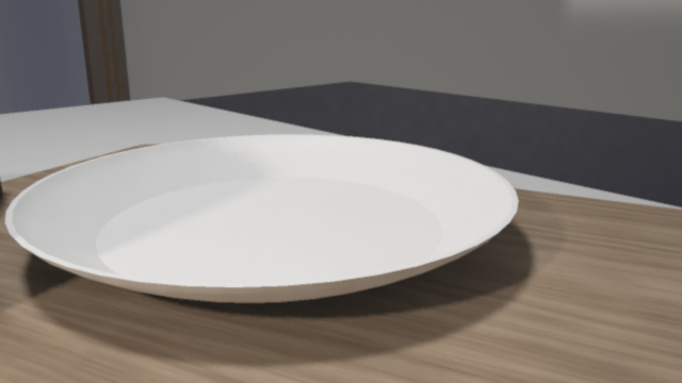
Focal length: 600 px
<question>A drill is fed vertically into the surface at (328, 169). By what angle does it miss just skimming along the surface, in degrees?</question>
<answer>60 degrees</answer>
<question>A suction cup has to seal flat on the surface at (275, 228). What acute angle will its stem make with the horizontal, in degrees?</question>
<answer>90 degrees</answer>
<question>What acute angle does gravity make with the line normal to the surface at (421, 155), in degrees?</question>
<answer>44 degrees</answer>
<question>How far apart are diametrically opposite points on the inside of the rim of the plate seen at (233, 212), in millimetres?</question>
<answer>266 mm</answer>
